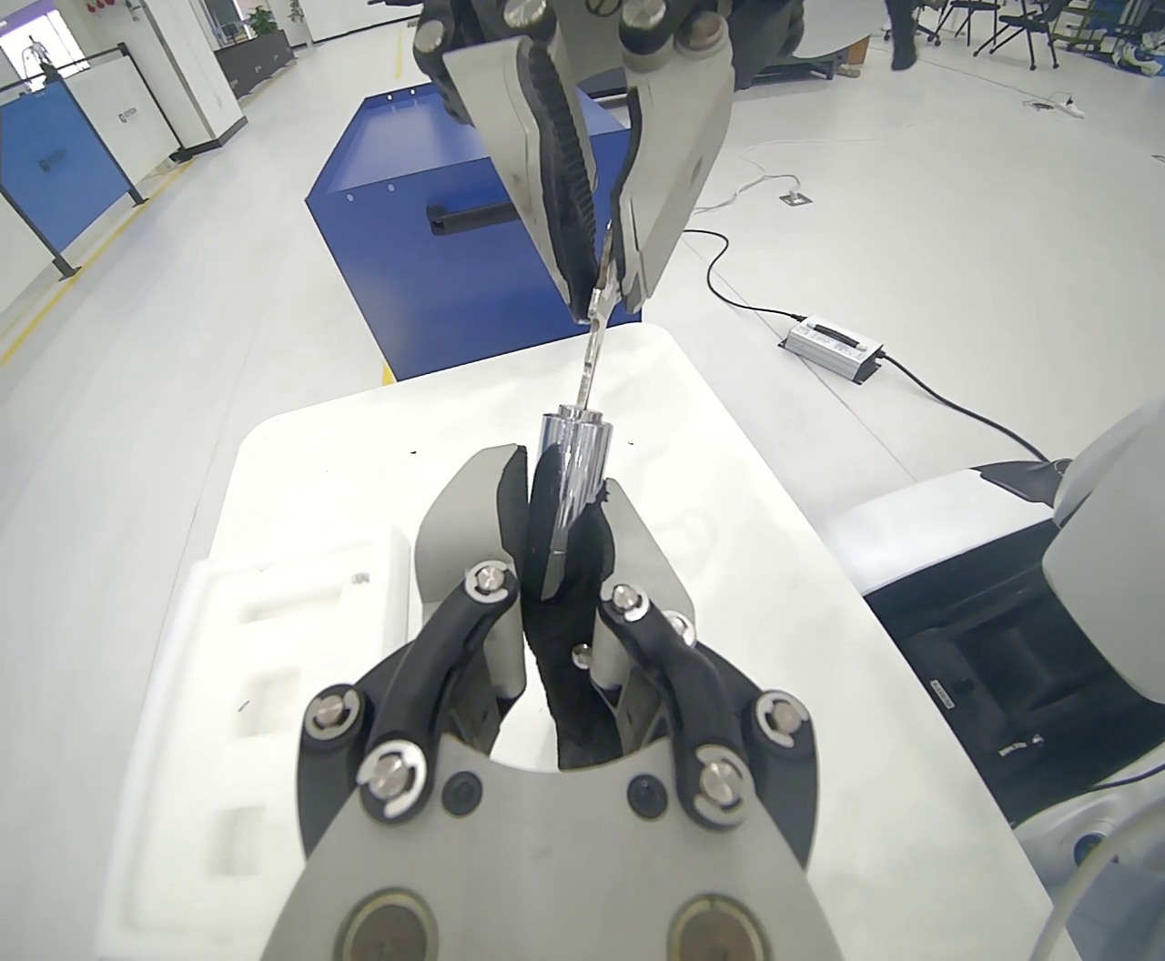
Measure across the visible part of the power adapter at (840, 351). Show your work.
Actual size: about 28.4 cm
Endpoints: (789, 331), (878, 366)
Size in pixels = sqrt((878 - 789)^2 + (366 - 331)^2) = 96 px
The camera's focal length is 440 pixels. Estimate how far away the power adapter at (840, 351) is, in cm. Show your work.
Distance = focal length * actual size / size in pixels = 440 * 28.4 / 96 = 130.2 cm
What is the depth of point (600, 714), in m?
0.11
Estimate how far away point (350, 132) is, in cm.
68.0
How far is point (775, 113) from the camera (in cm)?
293.9
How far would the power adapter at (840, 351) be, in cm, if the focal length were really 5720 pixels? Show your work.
Distance = focal length * actual size / size in pixels = 5720 * 28.4 / 96 = 1692.2 cm
